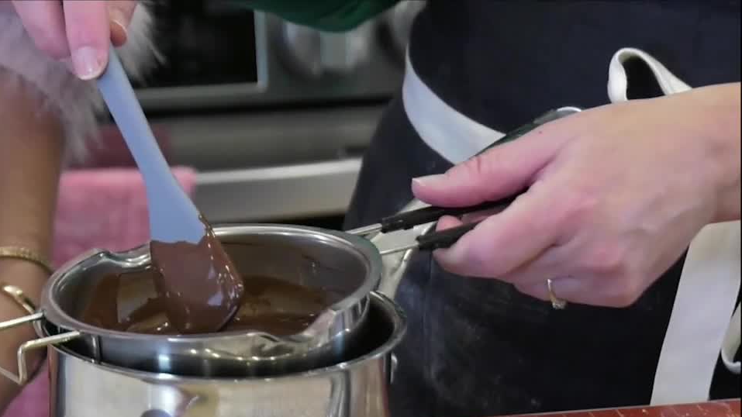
Q: If I drew a straight line from the gray silicone spatula at x=174, y=225 to the stainless steel saucepan at x=264, y=260, how long would it be? Use a full sentence.
A: The straight-line distance between the gray silicone spatula at x=174, y=225 and the stainless steel saucepan at x=264, y=260 is 0.061 metres.
